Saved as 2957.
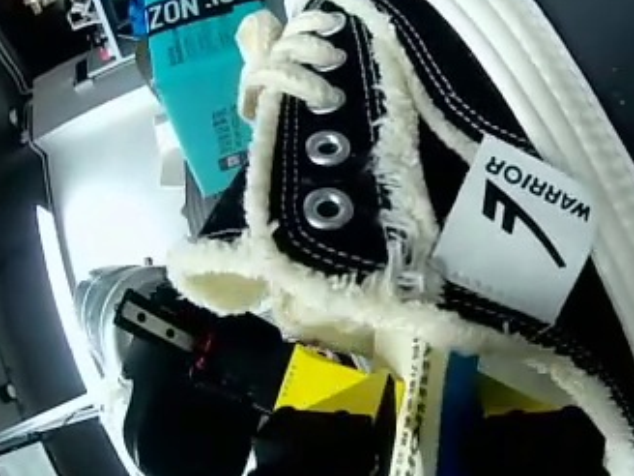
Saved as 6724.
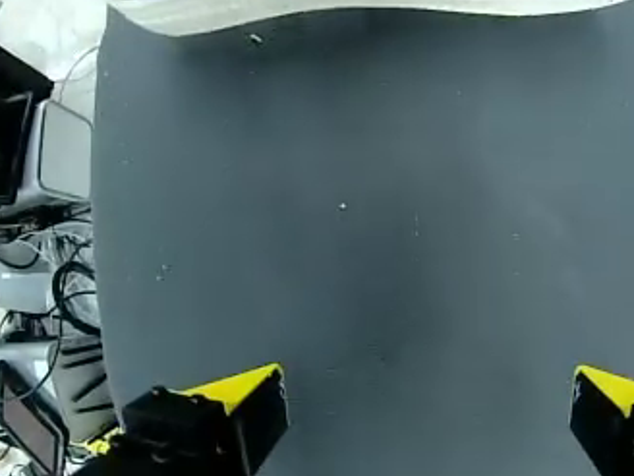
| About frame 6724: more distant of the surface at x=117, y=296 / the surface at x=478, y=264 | the surface at x=117, y=296 |
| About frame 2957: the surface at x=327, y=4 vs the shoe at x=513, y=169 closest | the shoe at x=513, y=169 |
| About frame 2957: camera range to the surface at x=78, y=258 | 321.8 cm |
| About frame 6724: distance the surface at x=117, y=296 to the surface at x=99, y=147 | 9.2 cm |
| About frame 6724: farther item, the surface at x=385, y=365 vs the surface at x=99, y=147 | the surface at x=99, y=147 |
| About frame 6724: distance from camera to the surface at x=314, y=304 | 20.4 cm |
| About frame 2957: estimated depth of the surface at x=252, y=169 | 10.3 cm |
